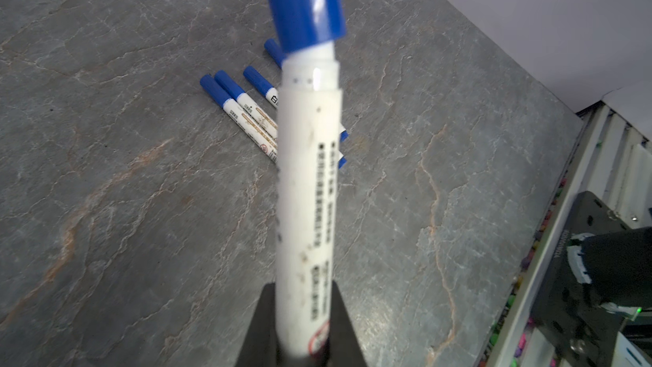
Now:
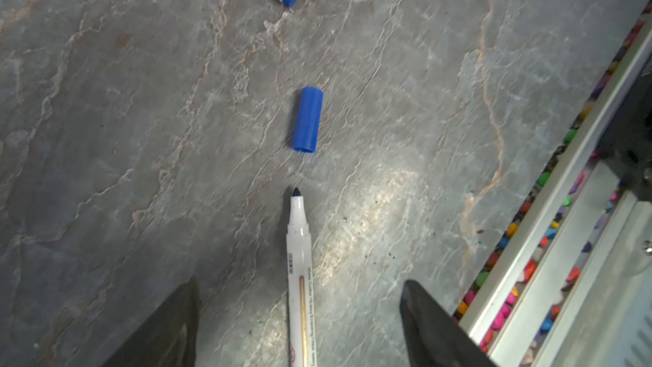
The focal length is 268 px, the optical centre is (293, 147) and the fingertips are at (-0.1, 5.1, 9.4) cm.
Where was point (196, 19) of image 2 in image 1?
[237, 189]
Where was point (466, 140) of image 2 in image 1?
[425, 299]
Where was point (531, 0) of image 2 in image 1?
[465, 194]
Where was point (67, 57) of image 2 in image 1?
[146, 209]
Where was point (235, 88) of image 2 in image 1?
[257, 241]
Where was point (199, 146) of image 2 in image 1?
[224, 285]
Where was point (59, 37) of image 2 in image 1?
[145, 194]
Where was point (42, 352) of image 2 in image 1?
out of view
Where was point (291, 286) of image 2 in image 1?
out of view
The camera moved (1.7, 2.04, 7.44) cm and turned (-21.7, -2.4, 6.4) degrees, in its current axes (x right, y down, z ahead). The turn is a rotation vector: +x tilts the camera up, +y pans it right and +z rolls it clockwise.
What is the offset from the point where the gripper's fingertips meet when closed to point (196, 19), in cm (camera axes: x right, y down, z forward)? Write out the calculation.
In image 1: (237, 189)
Lens distortion: small, but non-square pixels can throw off triangulation
Estimated depth ≈ 15.8 cm
Right of the camera ≈ -5.7 cm
Down from the camera ≈ -7.1 cm
Offset = (right, down, depth) − fingertips = (-5.7, -7.1, 15.8) − (-0.1, 5.1, 9.4) = (-5.6, -12.2, 6.4) cm
Between the fingers? no
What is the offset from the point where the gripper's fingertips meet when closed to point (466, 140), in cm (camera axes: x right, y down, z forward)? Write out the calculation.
In image 1: (425, 299)
Lens distortion: small
Corrected for the turn = (425, 299) rotated by (21.7, 2.4, -6.4) degrees = (432, 172)
Parallax in x = 432 − 466 = -34 px
Pixels from centre = 432 − 293 = 139 px
Depth = (focal length × move right − pixels from centre × move ahead) / parallax = (268 × 1.7 − 139 × 7.44) / (-34) = (455.6 − 1034.16) / (-34) = -578.56 / (-34) = 17.0 cm
Right of the camera = (x − centre x) × depth / focal length = (466 − 293) × 17.0 / 268 = 11.0 cm
Down from the camera = (y − centre y) × depth / focal length = (140 − 147) × 17.0 / 268 = -0.4 cm
Offset = (right, down, depth) − fingertips = (11.0, -0.4, 17.0) − (-0.1, 5.1, 9.4) = (11.1, -5.5, 7.6) cm
Between the fingers? no
